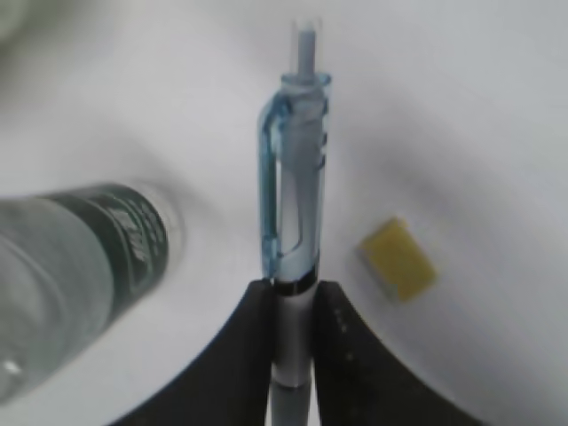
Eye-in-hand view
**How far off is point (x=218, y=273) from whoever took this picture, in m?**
0.235 m

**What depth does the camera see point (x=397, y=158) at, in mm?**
216 mm

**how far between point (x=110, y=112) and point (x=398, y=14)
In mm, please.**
151 mm

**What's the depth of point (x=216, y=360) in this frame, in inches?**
3.1 in

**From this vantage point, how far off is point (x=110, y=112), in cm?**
22.8 cm

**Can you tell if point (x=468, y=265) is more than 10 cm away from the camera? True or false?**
true

